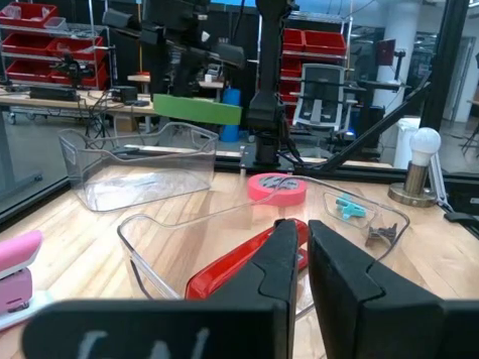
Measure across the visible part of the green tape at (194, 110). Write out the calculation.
Real size ≈ 11.3 cm
Opposite edges: (153, 104), (240, 116)
Size in pixels = √((240 − 153)² + (116 − 104)²) = 88 px
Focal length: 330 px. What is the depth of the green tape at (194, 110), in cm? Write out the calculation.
Depth = focal length × real size / size in pixels = 330 × 11.3 / 88 = 42.4 cm
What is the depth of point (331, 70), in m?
3.238
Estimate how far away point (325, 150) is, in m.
3.573
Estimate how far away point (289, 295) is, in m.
0.064
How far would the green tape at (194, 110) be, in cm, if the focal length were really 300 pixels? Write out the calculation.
Depth = focal length × real size / size in pixels = 300 × 11.3 / 88 = 38.5 cm
